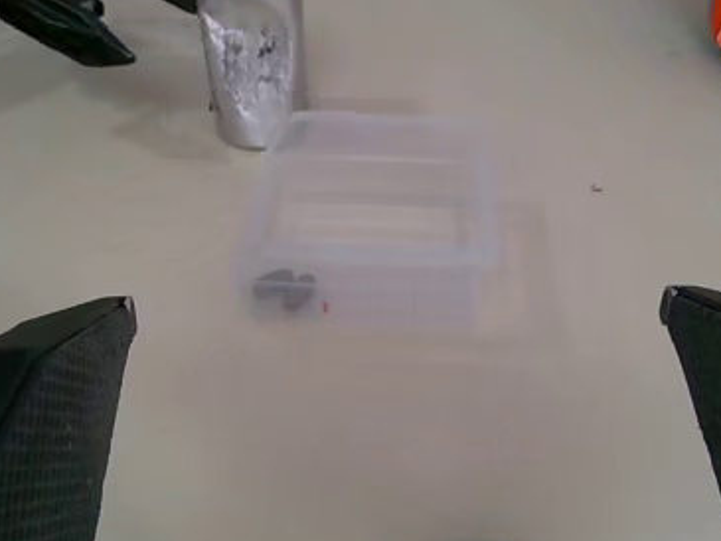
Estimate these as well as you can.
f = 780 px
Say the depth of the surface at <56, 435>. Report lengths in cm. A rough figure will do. The surface at <56, 435> sits about 8 cm away.
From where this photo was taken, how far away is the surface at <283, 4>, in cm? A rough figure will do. The surface at <283, 4> sits about 37 cm away.
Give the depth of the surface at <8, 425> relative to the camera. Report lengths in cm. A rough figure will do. Roughly 7 cm from the viewpoint.
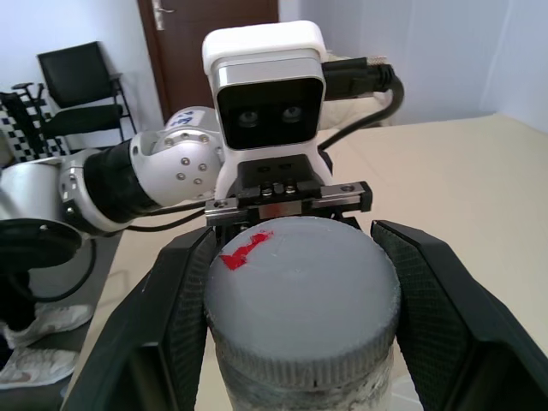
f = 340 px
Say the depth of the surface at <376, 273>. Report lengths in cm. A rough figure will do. The surface at <376, 273> sits about 8 cm away.
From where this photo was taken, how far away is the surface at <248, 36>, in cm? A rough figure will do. The surface at <248, 36> sits about 12 cm away.
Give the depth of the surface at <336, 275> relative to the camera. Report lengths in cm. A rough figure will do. Roughly 8 cm from the viewpoint.
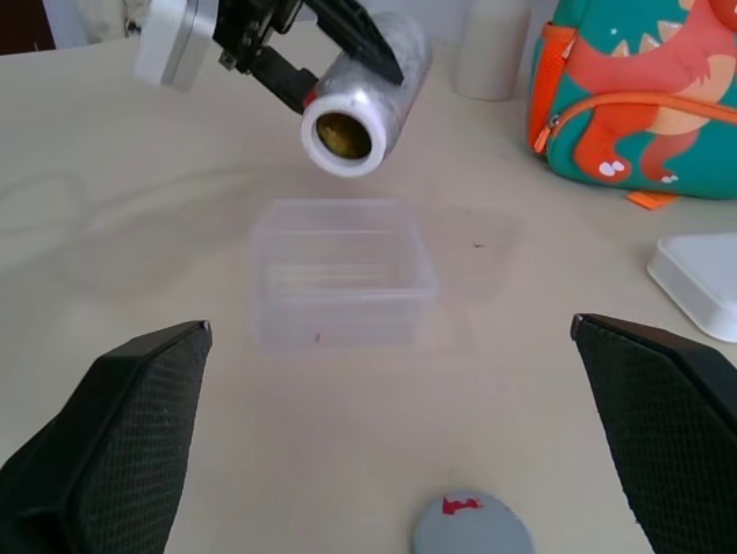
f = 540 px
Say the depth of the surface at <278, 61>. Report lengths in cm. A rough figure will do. The surface at <278, 61> sits about 34 cm away.
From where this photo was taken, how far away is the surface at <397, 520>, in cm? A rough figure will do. The surface at <397, 520> sits about 22 cm away.
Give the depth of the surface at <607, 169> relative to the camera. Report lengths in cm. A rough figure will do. Roughly 47 cm from the viewpoint.
